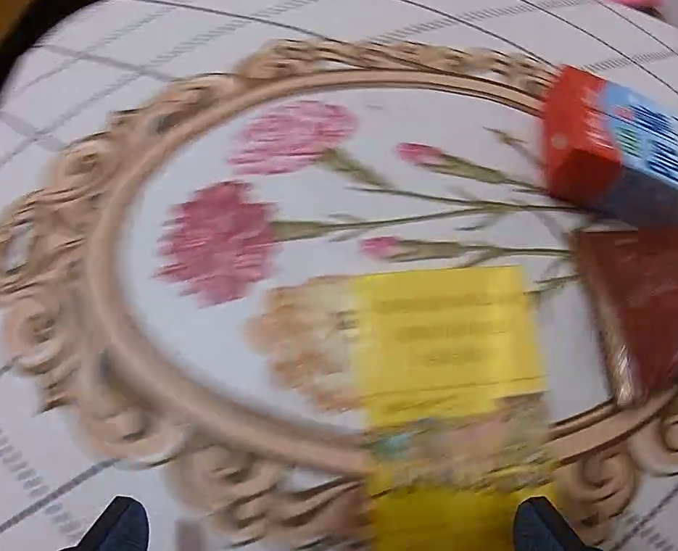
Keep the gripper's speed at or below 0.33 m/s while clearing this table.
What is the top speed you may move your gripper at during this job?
I may move my gripper at up to 0.33 m/s.
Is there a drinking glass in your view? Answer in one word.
No
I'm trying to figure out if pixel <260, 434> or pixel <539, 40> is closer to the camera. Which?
pixel <260, 434>
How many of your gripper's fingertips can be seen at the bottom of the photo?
Two of my gripper's fingertips can be seen.
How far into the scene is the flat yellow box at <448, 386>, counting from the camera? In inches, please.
4.8 inches
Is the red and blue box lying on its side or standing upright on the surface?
The red and blue box is lying on its side.
